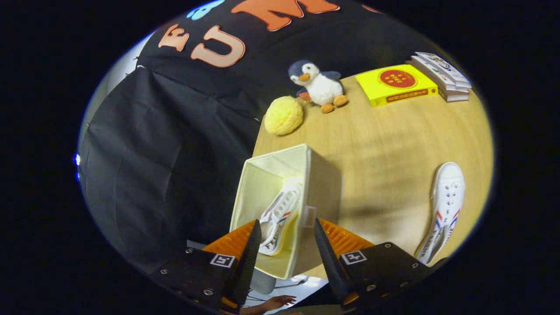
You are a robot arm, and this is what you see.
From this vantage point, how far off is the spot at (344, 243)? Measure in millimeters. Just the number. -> 87
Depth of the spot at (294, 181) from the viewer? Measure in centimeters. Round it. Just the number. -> 39
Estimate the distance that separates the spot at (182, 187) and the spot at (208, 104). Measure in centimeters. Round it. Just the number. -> 65
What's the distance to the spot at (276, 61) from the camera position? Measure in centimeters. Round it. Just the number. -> 52
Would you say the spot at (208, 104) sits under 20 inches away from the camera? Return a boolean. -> False
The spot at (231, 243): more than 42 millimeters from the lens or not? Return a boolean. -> True
